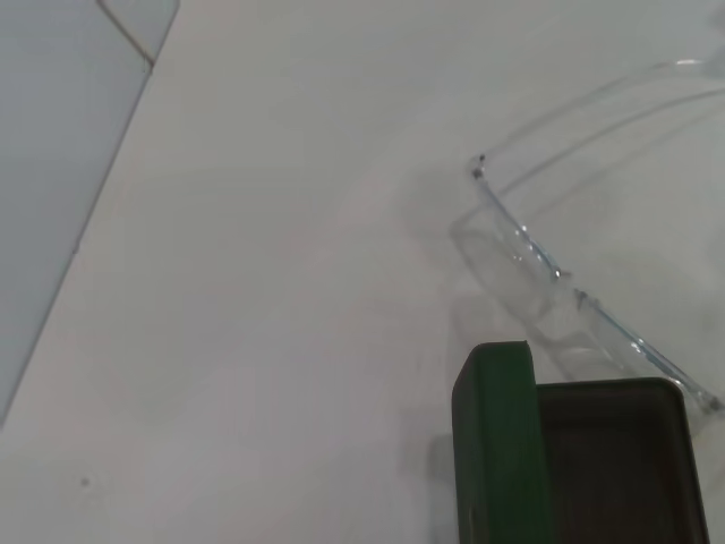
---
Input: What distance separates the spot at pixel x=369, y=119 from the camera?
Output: Approximately 40.3 centimetres.
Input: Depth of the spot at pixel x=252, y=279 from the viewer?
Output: Approximately 38.3 centimetres.
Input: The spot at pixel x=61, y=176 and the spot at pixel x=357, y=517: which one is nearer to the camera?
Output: The spot at pixel x=357, y=517.
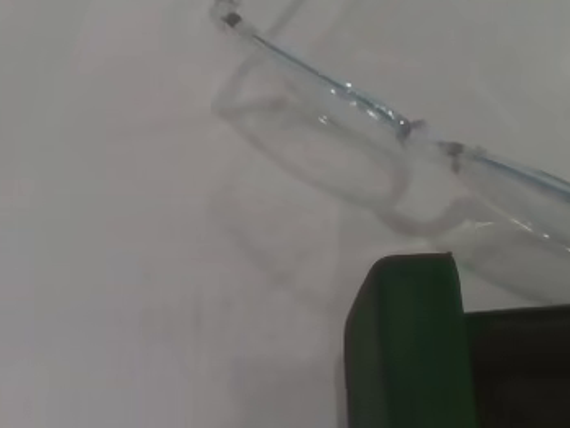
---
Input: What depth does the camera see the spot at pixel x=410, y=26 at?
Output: Approximately 31.1 centimetres.
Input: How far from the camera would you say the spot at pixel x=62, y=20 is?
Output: Approximately 35.4 centimetres.
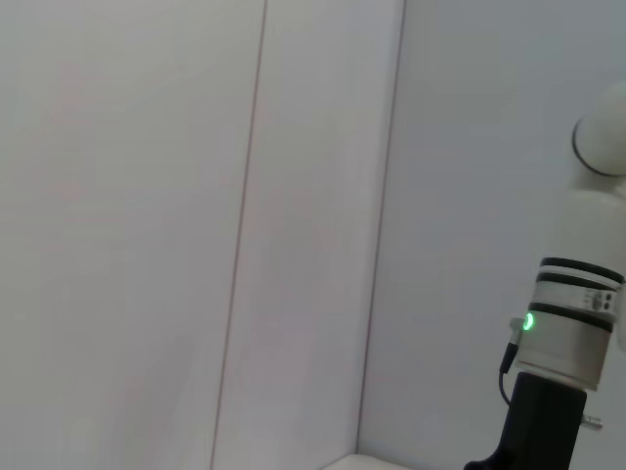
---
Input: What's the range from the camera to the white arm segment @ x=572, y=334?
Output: Approximately 49.3 centimetres.
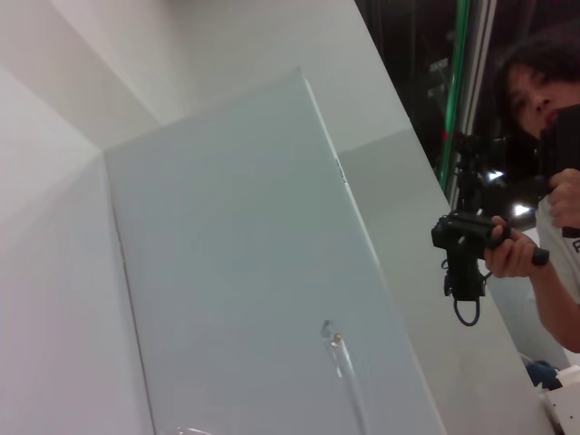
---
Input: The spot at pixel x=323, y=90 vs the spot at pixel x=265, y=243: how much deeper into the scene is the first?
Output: Approximately 133.3 centimetres.
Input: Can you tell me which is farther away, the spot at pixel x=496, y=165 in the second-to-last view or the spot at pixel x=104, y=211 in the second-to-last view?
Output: The spot at pixel x=496, y=165 in the second-to-last view.
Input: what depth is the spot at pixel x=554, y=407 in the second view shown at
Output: Approximately 25.3 centimetres.
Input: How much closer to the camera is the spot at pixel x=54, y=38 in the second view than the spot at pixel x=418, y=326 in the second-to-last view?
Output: 60.3 centimetres.
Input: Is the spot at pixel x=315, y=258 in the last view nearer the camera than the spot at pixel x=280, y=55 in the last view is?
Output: Yep.
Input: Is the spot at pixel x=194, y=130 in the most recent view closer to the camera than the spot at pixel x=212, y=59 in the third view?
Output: Nope.
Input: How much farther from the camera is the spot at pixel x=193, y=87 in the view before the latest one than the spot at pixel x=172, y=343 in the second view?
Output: 26.1 centimetres.
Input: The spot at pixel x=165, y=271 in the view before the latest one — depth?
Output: Approximately 55.2 centimetres.
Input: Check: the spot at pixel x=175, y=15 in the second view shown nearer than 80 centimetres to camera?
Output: Yep.
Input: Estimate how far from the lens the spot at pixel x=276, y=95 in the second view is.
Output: Approximately 31.7 centimetres.
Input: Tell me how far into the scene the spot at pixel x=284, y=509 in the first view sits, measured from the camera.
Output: Approximately 32.0 centimetres.
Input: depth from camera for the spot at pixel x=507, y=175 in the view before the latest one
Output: Approximately 89.8 centimetres.
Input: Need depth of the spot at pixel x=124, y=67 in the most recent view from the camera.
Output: Approximately 139.8 centimetres.
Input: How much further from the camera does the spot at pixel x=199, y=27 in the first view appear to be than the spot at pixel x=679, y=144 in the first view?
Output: Approximately 15.9 centimetres.
